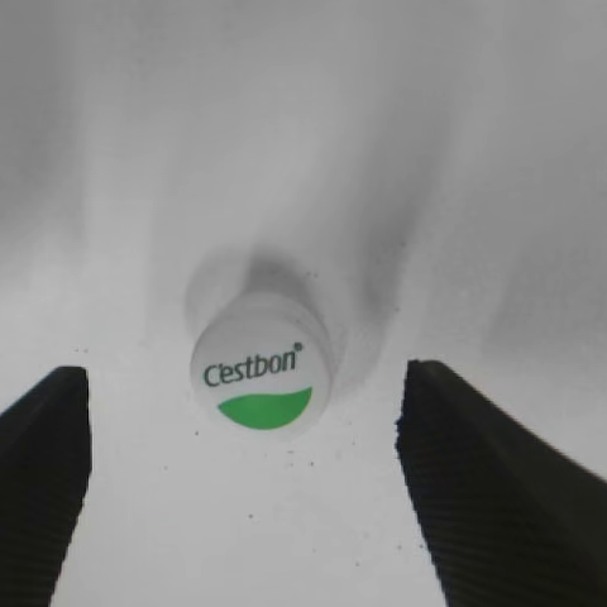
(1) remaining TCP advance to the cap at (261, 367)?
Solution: Approximately 10 millimetres
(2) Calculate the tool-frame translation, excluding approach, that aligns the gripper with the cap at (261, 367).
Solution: 3 millimetres right / 4 millimetres up
